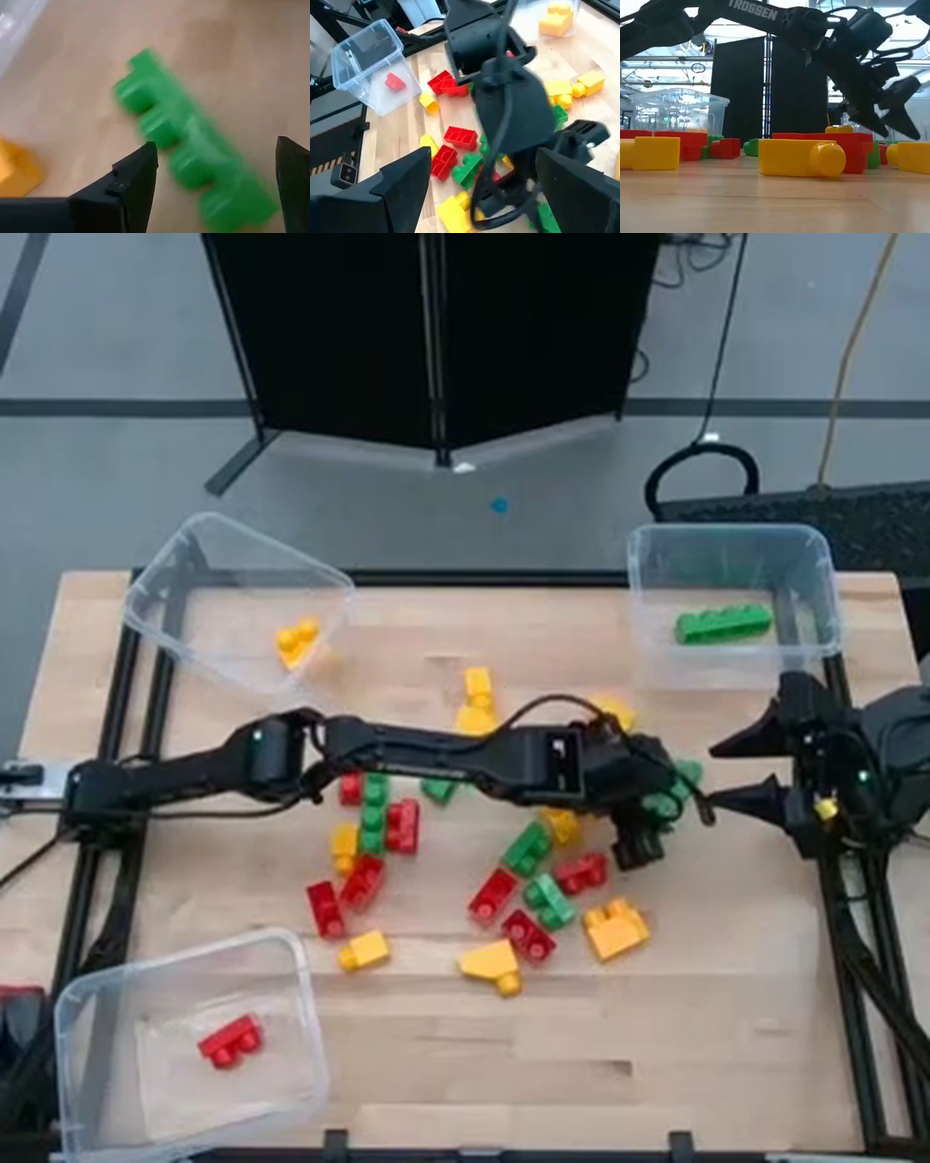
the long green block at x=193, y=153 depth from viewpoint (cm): 13
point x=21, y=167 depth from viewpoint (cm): 14
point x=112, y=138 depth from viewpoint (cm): 16
